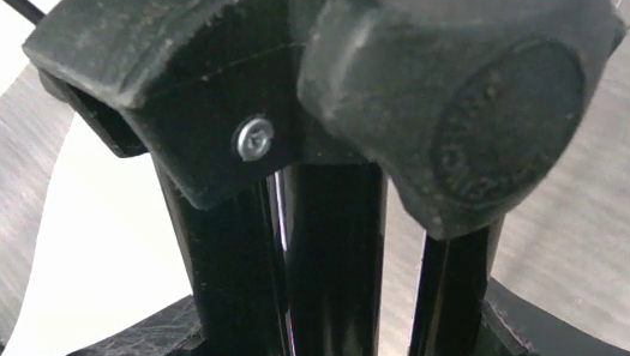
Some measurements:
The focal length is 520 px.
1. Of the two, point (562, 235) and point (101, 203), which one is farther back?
Point (101, 203)
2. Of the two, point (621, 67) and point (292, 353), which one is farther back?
Point (621, 67)
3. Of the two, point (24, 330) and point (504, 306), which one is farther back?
Point (24, 330)
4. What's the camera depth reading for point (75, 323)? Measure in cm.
45.7 centimeters
